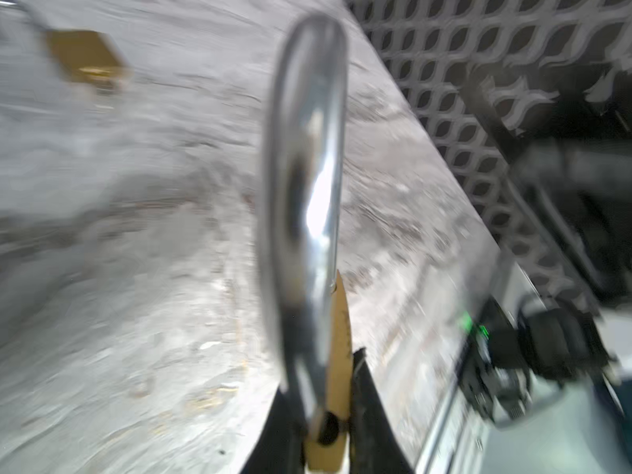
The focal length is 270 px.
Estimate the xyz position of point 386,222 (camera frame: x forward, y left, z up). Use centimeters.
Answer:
(41.7, -11.3, 2.2)

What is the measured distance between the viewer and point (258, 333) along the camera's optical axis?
26.5 cm

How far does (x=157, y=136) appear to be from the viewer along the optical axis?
27.4 cm

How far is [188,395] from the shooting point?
0.223 m

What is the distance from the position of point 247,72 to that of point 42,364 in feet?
1.165

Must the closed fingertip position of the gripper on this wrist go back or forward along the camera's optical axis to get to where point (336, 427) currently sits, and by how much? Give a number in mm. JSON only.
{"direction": "back", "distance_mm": 27}

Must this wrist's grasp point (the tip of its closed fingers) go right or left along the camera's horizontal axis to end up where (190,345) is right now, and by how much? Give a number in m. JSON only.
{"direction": "left", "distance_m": 0.109}

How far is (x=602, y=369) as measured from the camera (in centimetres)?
29.6

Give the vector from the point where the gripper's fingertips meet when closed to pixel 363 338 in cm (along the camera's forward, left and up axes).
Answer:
(22.8, -5.4, -6.8)

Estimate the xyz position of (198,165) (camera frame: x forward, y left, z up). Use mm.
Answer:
(287, 125, 72)

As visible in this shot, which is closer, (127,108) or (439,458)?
(127,108)

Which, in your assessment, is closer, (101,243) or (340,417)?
(340,417)

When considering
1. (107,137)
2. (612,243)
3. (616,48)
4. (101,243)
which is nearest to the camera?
(612,243)

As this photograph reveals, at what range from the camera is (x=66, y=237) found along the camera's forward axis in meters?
0.215

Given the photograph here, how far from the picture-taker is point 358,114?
1.558ft

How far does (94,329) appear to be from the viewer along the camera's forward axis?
207mm

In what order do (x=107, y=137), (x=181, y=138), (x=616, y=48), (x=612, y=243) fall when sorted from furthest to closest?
1. (x=616, y=48)
2. (x=181, y=138)
3. (x=107, y=137)
4. (x=612, y=243)

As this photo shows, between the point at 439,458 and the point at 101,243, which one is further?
the point at 439,458

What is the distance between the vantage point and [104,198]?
23.5cm

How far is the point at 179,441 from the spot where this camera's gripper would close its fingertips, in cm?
18.4

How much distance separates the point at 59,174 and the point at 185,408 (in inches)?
7.94

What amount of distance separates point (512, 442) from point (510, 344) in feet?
0.471

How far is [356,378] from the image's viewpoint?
0.081 m

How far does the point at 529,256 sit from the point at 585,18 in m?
0.436

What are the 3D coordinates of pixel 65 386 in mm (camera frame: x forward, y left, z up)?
(192, 166, -92)

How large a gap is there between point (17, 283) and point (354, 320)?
0.290 metres

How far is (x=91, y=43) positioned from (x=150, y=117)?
7.5 centimetres
